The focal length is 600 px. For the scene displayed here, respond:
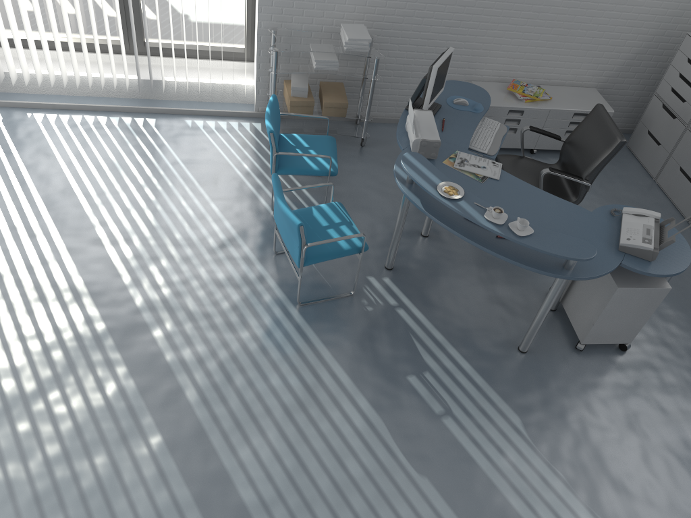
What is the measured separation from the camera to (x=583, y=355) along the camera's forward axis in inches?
152

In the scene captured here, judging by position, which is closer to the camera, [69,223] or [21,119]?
[69,223]

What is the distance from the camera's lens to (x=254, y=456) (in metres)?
3.09

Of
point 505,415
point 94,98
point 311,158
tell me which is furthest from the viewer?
point 94,98

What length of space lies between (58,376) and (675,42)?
5695 millimetres

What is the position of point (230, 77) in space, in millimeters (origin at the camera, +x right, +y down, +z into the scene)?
(-1051, -1661, 5466)

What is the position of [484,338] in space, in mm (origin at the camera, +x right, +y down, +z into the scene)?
(896, 513, 3869)

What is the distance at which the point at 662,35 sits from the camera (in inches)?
212

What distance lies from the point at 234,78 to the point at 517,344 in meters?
3.44

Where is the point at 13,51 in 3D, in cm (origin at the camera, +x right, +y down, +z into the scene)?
(-290, -181, 523)

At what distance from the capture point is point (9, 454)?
2937mm

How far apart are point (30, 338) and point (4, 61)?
2998 millimetres

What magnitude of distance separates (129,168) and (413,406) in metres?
2.84

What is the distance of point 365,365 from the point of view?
3591 millimetres

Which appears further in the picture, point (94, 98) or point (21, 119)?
point (94, 98)

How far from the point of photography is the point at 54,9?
5110 millimetres

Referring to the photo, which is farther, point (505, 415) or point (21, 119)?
point (21, 119)

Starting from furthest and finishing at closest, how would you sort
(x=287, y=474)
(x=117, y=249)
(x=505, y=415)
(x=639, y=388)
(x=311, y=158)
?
(x=311, y=158)
(x=117, y=249)
(x=639, y=388)
(x=505, y=415)
(x=287, y=474)

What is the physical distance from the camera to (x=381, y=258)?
428 cm

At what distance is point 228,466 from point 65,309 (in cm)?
144

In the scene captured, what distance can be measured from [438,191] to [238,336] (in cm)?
147

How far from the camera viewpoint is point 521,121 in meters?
5.27

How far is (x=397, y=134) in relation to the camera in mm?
4070
